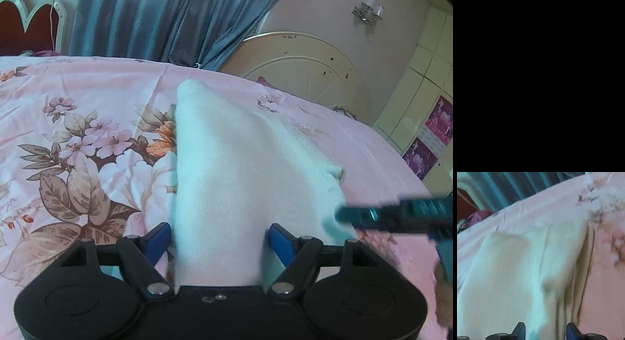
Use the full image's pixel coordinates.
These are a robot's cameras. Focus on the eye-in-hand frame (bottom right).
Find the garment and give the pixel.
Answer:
[514, 277]

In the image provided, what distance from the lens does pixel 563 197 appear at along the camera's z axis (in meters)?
0.411

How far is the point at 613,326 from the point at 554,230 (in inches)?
5.91

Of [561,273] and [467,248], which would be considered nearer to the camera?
[561,273]

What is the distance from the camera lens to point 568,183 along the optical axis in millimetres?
448

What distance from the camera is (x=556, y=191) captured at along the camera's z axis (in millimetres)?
447

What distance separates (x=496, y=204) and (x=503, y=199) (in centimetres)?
11.0

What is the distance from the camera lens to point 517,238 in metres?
0.287

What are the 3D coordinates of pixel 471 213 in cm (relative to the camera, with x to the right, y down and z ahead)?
(-73.8, -47.5, 180.3)

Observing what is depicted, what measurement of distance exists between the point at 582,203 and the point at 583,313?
0.811ft

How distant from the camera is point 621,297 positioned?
0.581ft

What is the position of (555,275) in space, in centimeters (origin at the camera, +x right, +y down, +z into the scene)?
(1.5, 1.9, 17.5)

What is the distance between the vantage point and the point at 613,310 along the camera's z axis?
0.559 ft

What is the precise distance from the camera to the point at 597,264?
229mm

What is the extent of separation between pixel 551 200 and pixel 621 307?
0.328 metres

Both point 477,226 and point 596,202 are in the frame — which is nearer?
point 596,202

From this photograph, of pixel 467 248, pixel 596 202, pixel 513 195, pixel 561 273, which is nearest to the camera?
pixel 561 273

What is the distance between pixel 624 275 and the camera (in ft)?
0.641
